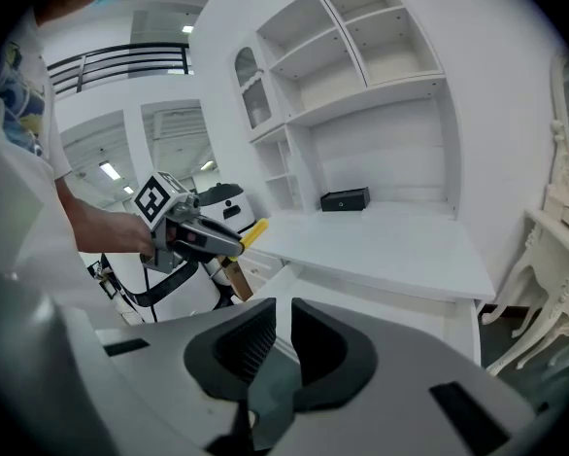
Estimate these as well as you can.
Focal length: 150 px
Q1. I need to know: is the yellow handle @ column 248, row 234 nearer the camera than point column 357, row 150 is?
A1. yes

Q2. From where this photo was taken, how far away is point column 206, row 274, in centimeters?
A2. 104.2 centimeters

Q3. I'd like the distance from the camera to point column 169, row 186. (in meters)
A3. 0.183 meters

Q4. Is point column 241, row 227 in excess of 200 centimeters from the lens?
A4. no

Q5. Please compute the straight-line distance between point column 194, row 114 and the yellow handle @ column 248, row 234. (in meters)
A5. 3.014 meters

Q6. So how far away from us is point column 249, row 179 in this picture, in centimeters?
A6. 141.0 centimeters

